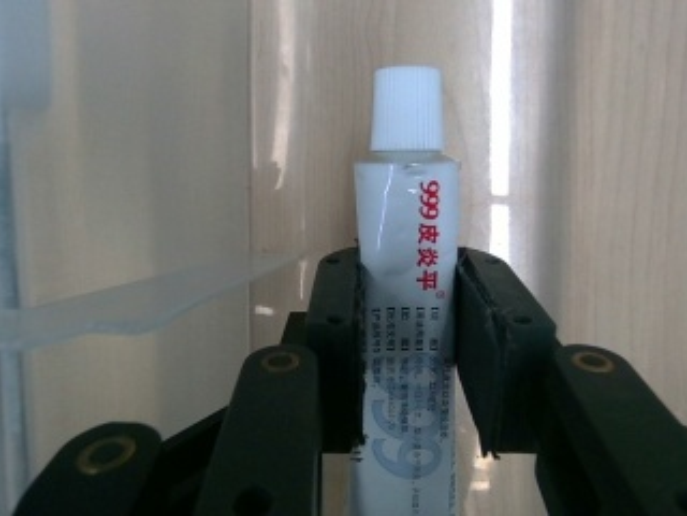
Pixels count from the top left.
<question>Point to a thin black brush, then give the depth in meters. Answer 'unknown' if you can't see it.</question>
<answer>unknown</answer>
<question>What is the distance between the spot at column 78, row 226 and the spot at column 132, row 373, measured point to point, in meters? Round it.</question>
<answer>0.05 m</answer>
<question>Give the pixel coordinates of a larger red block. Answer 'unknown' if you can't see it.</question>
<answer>unknown</answer>
